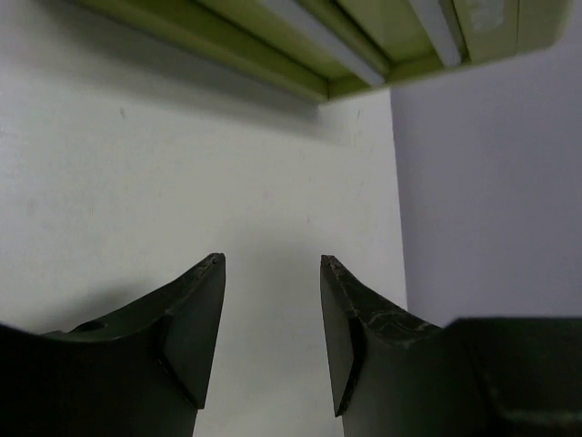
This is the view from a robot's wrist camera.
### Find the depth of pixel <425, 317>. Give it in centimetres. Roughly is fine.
roughly 66 cm

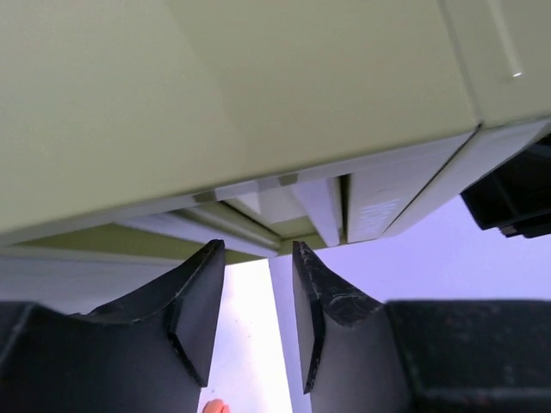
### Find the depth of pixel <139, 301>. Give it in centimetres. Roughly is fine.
roughly 8 cm

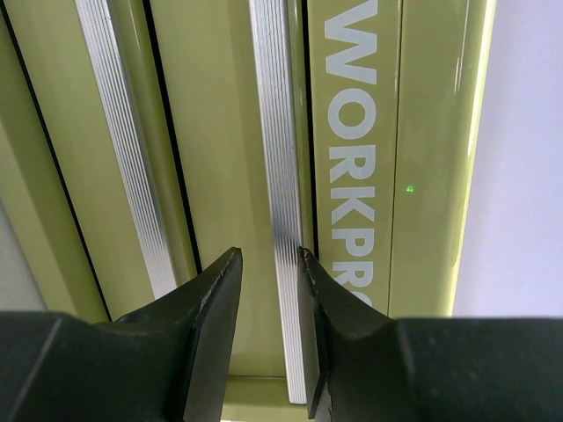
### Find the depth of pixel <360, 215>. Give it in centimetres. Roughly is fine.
roughly 14 cm

